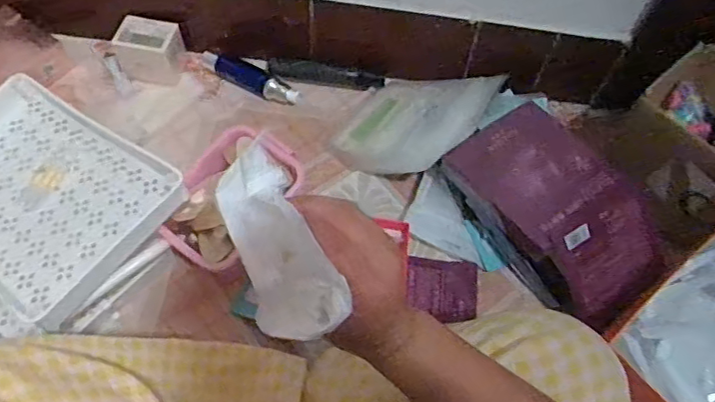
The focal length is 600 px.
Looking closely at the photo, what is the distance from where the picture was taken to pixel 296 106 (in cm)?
83.3

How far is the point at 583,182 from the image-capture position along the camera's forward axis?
0.685 meters

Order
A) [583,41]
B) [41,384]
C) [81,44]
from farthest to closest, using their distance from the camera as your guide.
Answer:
[81,44], [583,41], [41,384]

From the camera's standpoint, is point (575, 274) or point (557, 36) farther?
point (557, 36)

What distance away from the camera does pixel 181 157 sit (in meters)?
0.795

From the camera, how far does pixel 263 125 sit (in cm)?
81.5

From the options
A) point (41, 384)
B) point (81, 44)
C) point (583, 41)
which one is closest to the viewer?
point (41, 384)

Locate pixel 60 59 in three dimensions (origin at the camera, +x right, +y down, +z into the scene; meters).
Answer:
(-0.412, -0.196, 0.828)

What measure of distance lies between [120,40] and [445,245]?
508mm

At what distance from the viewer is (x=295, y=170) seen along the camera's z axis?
27.16 inches

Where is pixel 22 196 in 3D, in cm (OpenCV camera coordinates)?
(-38.8, -0.5, 69.1)

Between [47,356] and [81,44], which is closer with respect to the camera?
[47,356]

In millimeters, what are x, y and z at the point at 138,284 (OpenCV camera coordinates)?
(-251, 95, 683)

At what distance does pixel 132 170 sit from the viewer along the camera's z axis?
680 mm

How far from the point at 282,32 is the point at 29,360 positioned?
0.543 m

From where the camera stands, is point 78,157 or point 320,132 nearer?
point 78,157

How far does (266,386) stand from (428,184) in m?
0.330

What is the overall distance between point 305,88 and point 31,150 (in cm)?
36.1

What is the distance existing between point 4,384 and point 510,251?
0.535 m

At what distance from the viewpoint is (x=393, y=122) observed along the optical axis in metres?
0.802

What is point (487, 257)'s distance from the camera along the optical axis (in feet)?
2.411

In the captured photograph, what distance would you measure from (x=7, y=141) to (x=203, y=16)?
299 millimetres

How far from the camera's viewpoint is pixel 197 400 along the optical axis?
1.786 ft
